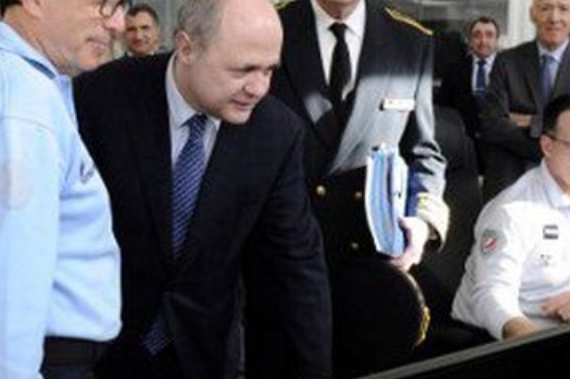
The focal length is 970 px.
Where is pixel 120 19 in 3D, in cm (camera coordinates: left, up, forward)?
(24, 25, 143)

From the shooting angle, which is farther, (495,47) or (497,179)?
(495,47)

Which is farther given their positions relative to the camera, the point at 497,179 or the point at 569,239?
the point at 497,179

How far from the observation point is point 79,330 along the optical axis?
134cm

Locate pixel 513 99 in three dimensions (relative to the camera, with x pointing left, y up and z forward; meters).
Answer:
(-0.95, 0.37, 4.01)

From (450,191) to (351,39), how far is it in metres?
0.50

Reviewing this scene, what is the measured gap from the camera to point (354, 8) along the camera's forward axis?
2144mm

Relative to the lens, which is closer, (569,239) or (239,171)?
(239,171)

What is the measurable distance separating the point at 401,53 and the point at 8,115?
44.8 inches

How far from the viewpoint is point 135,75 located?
1.76 meters

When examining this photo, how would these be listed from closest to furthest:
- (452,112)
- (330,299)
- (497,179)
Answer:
1. (330,299)
2. (452,112)
3. (497,179)

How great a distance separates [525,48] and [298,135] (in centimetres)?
247

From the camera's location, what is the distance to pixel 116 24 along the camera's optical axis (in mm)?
1419

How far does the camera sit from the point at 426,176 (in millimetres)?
2170

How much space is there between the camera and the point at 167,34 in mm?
7567

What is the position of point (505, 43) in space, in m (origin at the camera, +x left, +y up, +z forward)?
(-1.86, 1.23, 8.13)

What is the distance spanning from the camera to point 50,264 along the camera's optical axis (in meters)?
1.26

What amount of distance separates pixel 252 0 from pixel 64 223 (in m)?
0.52

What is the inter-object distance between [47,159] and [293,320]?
30.9 inches

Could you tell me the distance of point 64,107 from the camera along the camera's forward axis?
134cm

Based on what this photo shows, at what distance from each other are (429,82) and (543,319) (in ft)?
1.98

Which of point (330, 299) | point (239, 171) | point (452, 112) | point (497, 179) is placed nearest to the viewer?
point (239, 171)

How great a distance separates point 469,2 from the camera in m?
8.52
